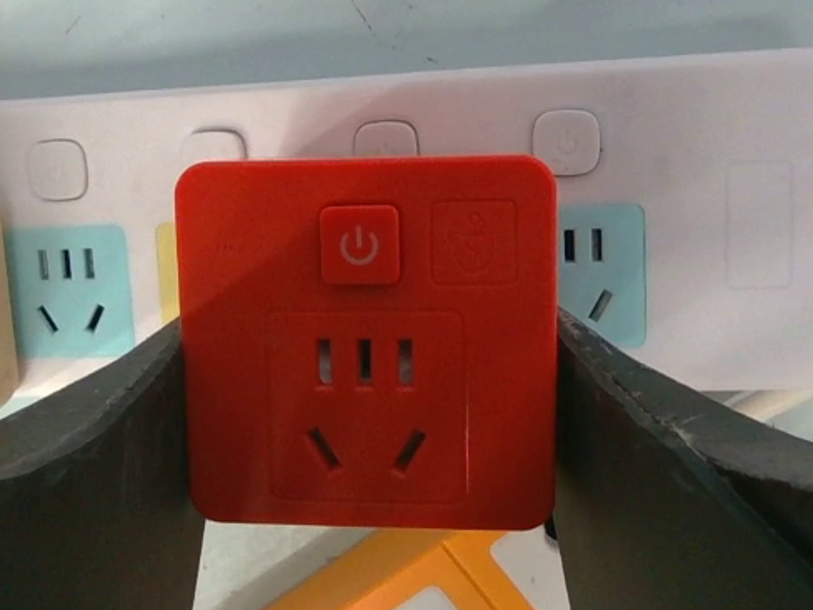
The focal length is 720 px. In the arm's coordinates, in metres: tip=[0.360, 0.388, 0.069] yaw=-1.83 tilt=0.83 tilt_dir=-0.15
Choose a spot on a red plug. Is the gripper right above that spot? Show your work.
Red plug: at (365, 265)
Where the gripper would land: (376, 317)
Gap right in the picture ≈ 0.004 m
Gap up in the picture ≈ 0.015 m
Picture right, in the arm's axes = (cos(yaw), sin(yaw)) = (cos(-1.83), sin(-1.83)) = (-0.256, -0.967)
Picture up, in the arm's axes = (-sin(yaw), cos(yaw)) = (0.967, -0.256)
Move = gap right × picture right + gap up × picture up = 0.004 × (-0.256, -0.967) + 0.015 × (0.967, -0.256) = (0.013, -0.008) m
New position = tip + move = (0.360, 0.388) + (0.013, -0.008) = (0.373, 0.380) m
Length of the move = √(0.013² + (-0.008)²) = 0.015 m
Lined up (within 0.02 m)? 0.015 < 0.02, so yes
